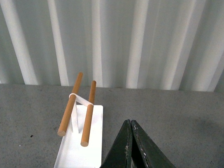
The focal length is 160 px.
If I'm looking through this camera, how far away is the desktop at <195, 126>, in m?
Approx. 0.513 m

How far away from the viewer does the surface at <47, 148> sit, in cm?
Approx. 41.5 cm

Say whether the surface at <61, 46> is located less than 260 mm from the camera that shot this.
No

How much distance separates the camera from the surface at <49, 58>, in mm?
Approx. 672 mm

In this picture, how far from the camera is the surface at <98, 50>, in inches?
Approx. 24.1 in

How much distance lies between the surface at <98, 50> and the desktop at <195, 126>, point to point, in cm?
Approx. 42.1 cm

